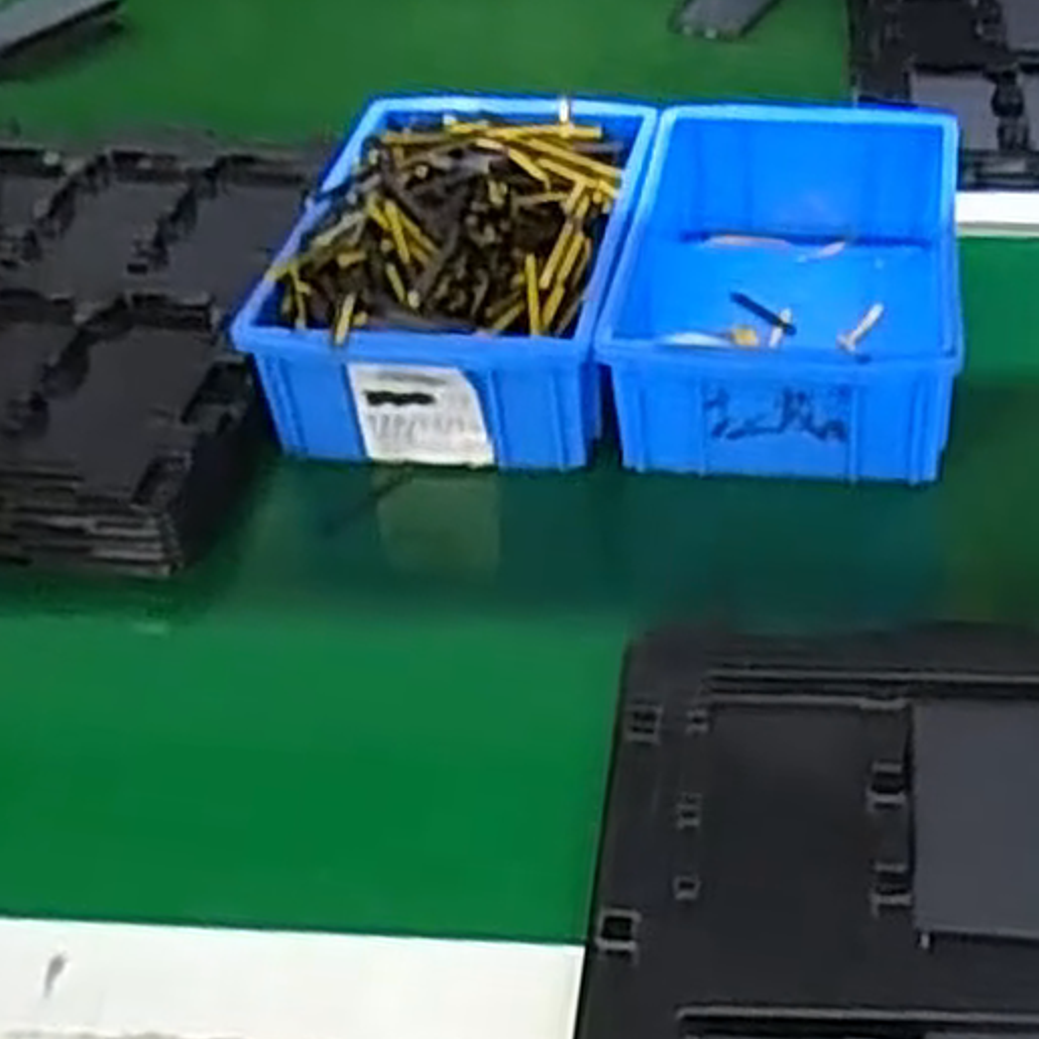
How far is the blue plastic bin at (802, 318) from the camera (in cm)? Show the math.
Edges: (777, 105), (777, 478)
Real size ≈ 15.8 cm
Apparent size = 478 − 105 = 373 px
Focal length ≈ 1580 px
Depth = focal length × real size / apparent size = 1580 × 15.8 / 373 = 66.9 cm
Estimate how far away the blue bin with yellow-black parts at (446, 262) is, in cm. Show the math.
Edges: (234, 320), (597, 320)
Real size ≈ 15.3 cm
Apparent size = 597 − 234 = 363 px
Depth = focal length × real size / apparent size = 1580 × 15.3 / 363 = 66.6 cm
